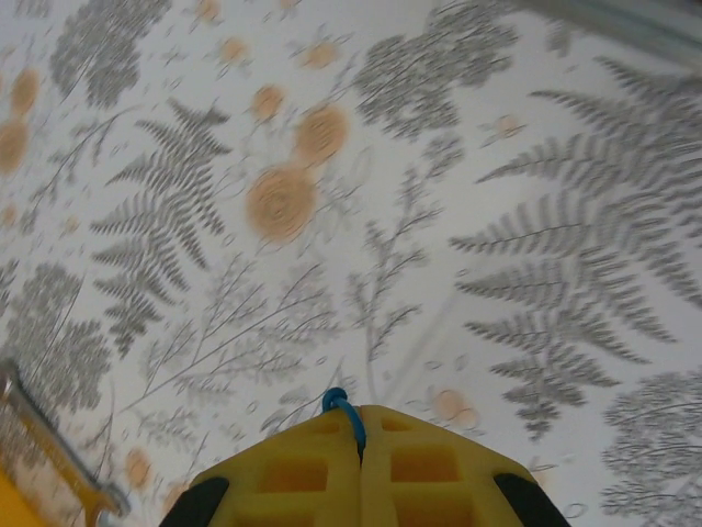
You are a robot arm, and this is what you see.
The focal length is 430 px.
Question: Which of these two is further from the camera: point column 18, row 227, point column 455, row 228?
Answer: point column 18, row 227

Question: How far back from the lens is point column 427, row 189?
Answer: 19.7 cm

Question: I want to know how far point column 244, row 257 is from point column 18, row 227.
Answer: 19.5 cm

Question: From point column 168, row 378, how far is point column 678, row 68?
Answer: 28.3 cm

